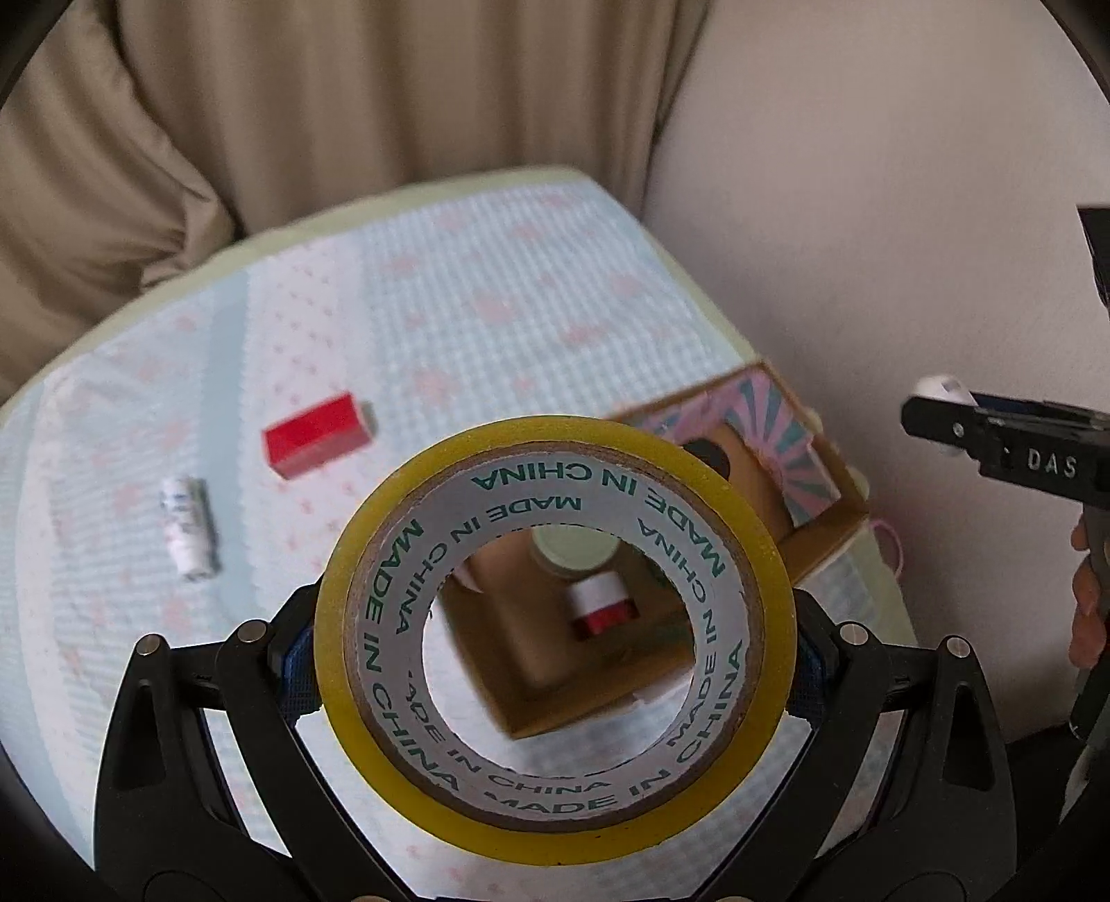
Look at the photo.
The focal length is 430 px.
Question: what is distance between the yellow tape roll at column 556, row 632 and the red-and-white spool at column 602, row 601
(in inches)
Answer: 2.3 in

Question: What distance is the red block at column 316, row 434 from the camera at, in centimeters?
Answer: 36.9 cm

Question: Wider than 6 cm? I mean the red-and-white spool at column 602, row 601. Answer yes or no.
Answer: no

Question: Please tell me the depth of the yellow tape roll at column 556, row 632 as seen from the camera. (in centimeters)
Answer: 32.5 cm

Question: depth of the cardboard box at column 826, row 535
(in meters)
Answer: 0.299 m

